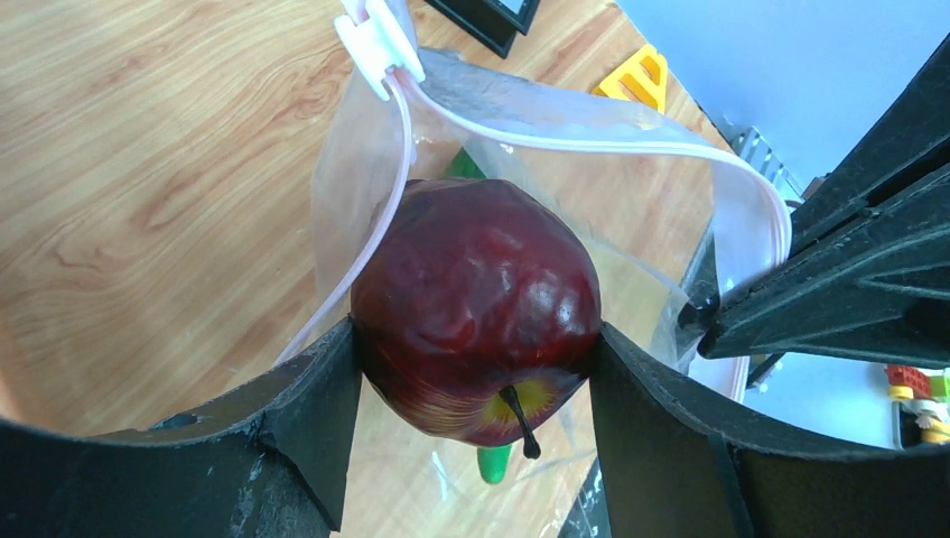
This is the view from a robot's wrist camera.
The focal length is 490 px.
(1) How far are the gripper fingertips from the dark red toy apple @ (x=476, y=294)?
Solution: The gap is 1.6in.
